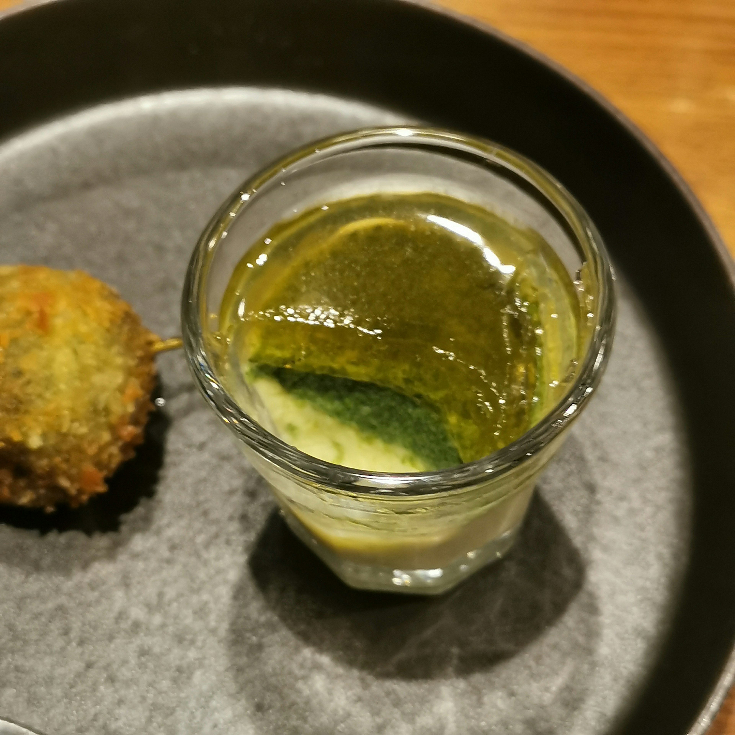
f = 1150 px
the glass base near (405, 575) vs the spot at pixel (256, 145) nearer camera: the glass base near (405, 575)
the green liquid in glass near (401, 331) depth estimate: 0.171 meters
farthest of the spot at pixel (52, 258) and the spot at pixel (457, 440): the spot at pixel (52, 258)
the spot at pixel (41, 465) range from camera: 0.187 meters
